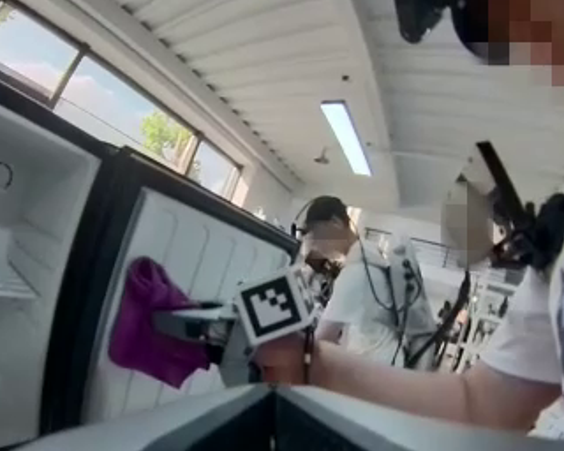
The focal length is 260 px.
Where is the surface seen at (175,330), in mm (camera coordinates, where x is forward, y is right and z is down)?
(279, -124, 120)

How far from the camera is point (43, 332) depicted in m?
0.24

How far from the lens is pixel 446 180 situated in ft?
9.46

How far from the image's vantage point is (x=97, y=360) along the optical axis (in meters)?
0.26

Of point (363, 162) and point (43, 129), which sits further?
point (363, 162)

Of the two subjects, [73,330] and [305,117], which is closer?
[73,330]

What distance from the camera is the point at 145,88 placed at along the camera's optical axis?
8.310 feet

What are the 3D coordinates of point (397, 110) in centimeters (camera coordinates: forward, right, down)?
(224.1, 102.7, -104.3)

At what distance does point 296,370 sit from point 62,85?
286.3 centimetres

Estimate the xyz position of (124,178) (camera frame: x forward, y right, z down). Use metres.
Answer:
(0.274, -0.177, -0.056)

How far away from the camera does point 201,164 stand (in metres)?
3.42

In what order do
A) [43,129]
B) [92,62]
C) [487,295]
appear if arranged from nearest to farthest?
[43,129] → [92,62] → [487,295]

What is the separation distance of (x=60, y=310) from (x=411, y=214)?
3993mm

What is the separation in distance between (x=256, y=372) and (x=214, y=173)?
3590mm

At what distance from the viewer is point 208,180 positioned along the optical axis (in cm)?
356.8

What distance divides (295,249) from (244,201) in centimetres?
328.4

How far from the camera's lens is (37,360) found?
0.786 ft

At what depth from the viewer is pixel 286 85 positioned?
8.085 feet

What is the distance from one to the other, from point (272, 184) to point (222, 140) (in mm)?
1084

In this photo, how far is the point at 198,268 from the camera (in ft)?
1.27

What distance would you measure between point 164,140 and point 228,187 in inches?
47.96

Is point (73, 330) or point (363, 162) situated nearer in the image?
point (73, 330)

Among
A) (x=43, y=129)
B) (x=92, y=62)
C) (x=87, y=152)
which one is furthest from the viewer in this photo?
(x=92, y=62)
